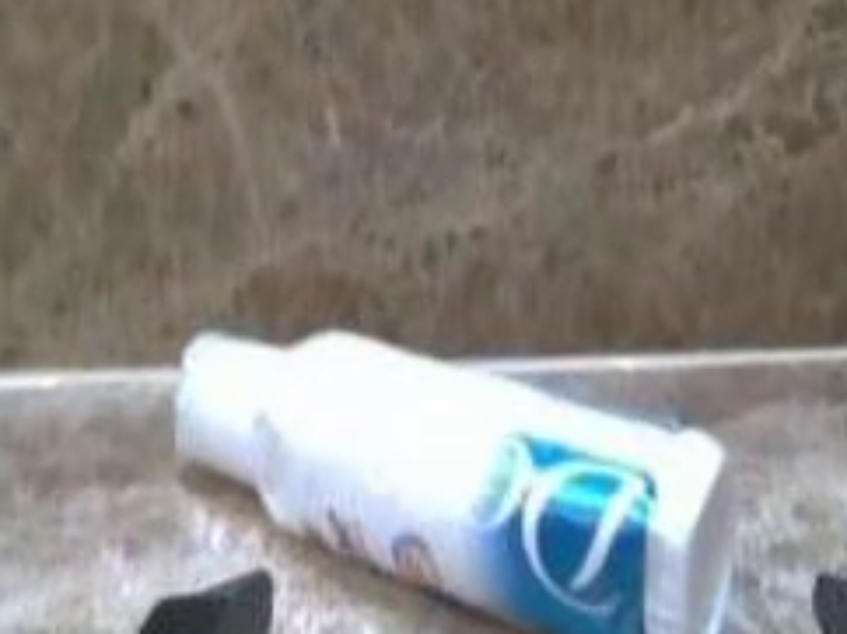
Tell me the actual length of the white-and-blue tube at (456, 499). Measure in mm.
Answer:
139 mm
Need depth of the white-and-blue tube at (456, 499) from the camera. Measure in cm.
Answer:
24.1 cm
